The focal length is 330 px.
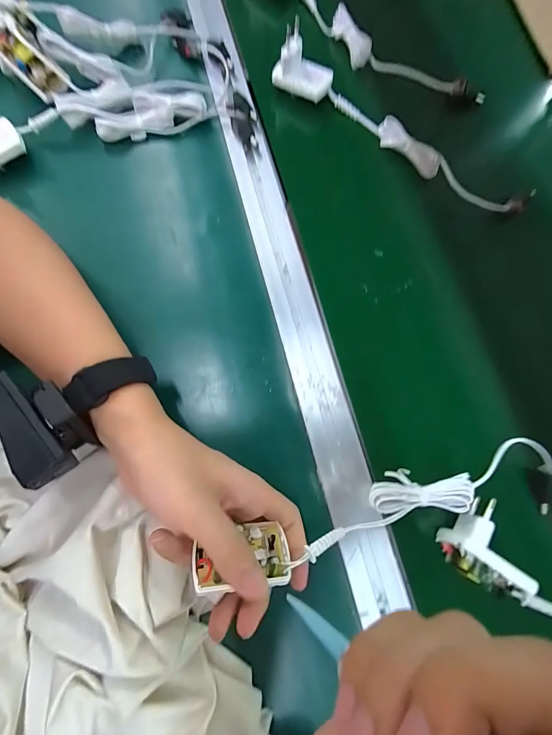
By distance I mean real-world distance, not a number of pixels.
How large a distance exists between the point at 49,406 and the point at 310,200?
463 mm

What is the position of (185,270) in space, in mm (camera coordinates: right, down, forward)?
(-85, -93, 309)

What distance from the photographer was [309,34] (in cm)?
39.7

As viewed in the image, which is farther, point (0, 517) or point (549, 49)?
point (549, 49)

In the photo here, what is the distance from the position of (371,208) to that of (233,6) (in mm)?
338

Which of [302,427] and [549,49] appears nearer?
[302,427]

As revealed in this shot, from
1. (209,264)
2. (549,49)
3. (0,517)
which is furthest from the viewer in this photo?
(549,49)

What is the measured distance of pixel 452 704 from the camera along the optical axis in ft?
0.25

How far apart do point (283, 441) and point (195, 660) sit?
0.16 m

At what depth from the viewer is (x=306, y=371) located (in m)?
0.29

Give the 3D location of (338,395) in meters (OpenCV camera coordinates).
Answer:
(0.055, 0.024, 0.282)

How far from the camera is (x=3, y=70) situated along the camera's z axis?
0.33m

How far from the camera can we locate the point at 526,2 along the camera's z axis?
526 mm

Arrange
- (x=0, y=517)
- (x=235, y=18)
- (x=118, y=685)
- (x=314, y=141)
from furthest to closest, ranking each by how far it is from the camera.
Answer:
(x=235, y=18), (x=314, y=141), (x=0, y=517), (x=118, y=685)

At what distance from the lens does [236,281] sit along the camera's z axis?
306 mm

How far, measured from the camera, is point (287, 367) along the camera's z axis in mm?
289

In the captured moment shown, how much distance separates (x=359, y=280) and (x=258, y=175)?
11.72 inches

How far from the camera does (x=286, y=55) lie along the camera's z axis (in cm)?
33.2

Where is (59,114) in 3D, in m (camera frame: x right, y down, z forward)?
(-0.214, -0.252, 0.322)

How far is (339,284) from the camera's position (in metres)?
0.61

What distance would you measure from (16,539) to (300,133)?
1.615 feet

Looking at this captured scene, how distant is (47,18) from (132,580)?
538 millimetres

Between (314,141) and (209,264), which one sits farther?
(314,141)
